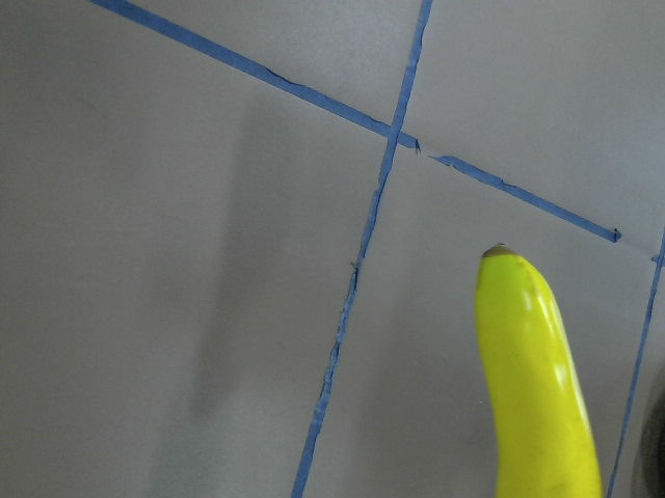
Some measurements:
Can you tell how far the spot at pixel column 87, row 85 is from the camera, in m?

0.287 m

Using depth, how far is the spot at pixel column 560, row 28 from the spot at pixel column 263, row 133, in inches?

13.0 in

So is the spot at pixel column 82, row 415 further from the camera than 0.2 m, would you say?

yes

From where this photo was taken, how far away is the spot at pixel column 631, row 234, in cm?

53.9 cm

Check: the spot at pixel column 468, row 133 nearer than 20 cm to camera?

no

